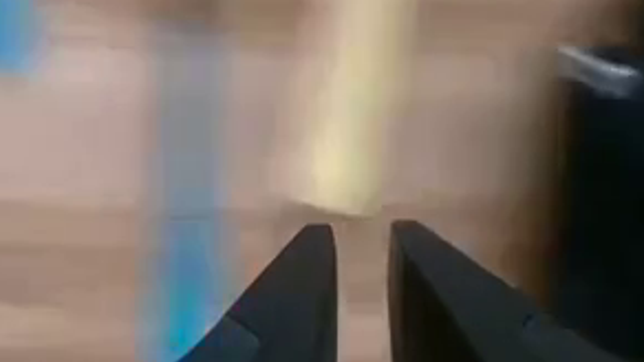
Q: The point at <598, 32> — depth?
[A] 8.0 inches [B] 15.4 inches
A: A
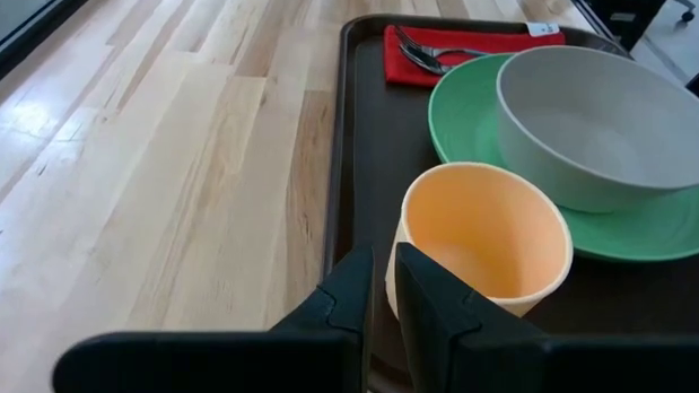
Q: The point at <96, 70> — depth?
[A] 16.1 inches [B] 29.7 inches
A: A
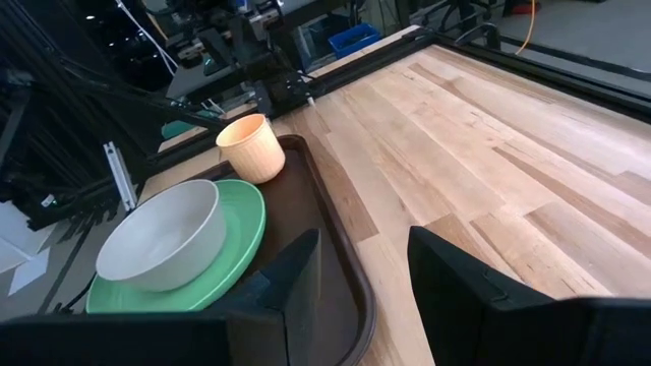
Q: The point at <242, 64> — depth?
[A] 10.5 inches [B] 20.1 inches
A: B
